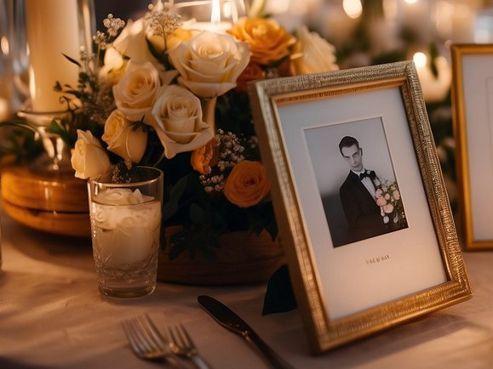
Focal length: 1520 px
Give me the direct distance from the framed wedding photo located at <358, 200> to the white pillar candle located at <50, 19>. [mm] 356 mm.
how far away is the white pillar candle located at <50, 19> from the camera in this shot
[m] 1.352 m.
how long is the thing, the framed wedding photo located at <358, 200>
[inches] 8.0 in.
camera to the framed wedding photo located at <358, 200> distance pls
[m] 1.185 m.
